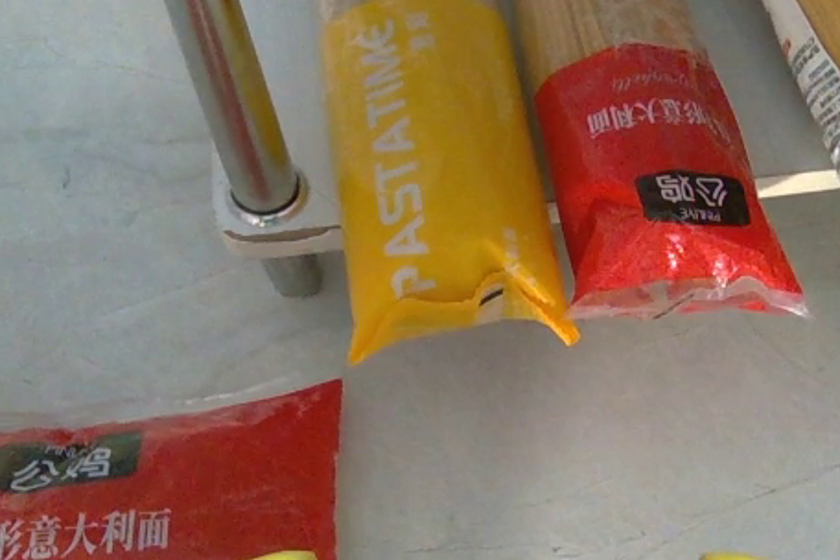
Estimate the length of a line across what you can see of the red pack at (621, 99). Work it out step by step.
Actual size ≈ 7.3 cm
Opposite edges: (537, 117), (719, 79)
Apparent size = √((719 − 537)² + (117 − 79)²) = 186 px
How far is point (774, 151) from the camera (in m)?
0.31
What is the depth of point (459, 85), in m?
0.27
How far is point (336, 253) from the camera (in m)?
0.34
